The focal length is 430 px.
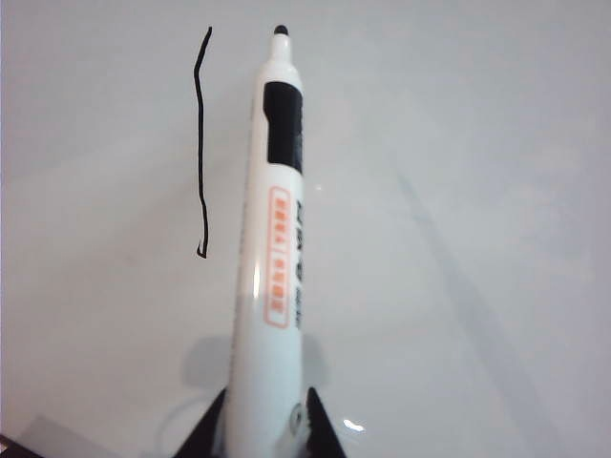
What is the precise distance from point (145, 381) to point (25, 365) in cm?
12.7

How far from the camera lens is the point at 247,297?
0.095 meters

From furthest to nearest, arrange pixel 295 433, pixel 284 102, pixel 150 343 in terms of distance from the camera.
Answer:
pixel 150 343
pixel 284 102
pixel 295 433

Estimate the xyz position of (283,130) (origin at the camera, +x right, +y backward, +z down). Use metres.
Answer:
(-0.007, -0.115, -0.026)

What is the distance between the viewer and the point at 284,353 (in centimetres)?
9.1

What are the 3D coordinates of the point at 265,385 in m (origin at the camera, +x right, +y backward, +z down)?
(-0.009, -0.087, 0.031)

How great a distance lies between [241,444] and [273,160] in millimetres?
64

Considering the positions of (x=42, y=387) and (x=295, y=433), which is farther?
(x=42, y=387)

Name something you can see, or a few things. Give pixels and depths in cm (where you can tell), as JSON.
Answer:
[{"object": "marker pen", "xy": [272, 239], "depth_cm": 10.2}, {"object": "stroke", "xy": [201, 143]}]

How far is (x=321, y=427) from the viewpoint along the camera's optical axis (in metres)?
0.083

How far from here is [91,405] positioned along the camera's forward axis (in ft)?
1.184

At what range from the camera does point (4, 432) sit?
0.459m

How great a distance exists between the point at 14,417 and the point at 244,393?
0.472 meters

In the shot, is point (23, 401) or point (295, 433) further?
point (23, 401)

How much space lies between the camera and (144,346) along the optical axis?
33.4 cm

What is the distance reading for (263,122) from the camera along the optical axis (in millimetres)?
115

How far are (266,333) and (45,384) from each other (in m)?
0.376

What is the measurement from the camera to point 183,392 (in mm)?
327
